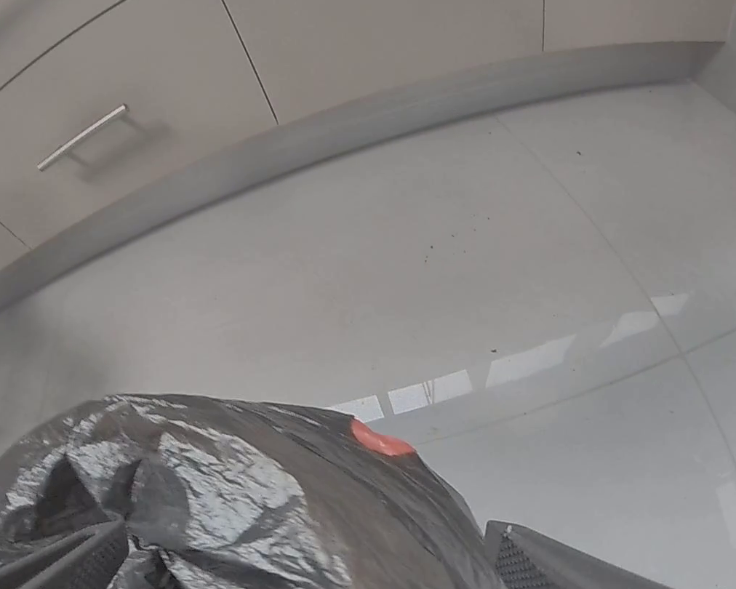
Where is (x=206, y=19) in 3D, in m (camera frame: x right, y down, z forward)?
(-0.166, -0.316, 0.350)

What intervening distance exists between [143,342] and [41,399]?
215mm

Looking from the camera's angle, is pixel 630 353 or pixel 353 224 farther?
pixel 353 224

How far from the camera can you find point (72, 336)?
0.494m

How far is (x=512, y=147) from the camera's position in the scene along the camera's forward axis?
1.782ft

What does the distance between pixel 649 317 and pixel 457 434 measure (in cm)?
23.9

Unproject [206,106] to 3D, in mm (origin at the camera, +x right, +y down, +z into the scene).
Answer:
(-197, -246, 430)

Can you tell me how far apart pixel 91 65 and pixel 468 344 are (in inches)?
20.76

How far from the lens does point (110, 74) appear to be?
0.353 m

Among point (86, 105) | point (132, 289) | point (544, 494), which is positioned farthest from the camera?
point (132, 289)

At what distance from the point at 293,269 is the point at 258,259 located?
6.1 centimetres

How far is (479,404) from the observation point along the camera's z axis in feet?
1.104

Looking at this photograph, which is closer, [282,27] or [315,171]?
[282,27]

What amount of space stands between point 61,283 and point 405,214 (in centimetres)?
65.7

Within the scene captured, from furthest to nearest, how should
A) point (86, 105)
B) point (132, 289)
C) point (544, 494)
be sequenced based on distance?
point (132, 289)
point (86, 105)
point (544, 494)

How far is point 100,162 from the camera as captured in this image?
42.9 cm

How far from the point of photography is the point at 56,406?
0.421 metres

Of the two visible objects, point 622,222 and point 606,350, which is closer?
point 606,350

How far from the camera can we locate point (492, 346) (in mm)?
367

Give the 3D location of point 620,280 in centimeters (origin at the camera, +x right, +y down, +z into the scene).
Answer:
(27.8, -2.1, 38.5)

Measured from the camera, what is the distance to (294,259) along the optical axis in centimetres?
48.6

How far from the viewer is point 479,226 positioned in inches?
18.17

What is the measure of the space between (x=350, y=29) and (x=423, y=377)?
0.406 meters
